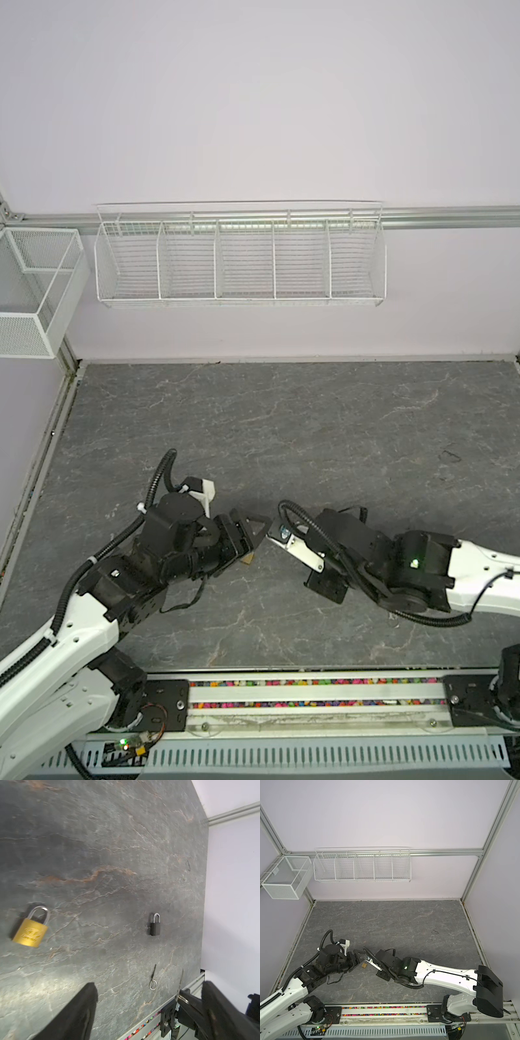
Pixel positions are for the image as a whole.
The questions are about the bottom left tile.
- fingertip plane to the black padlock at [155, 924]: 9.2 in
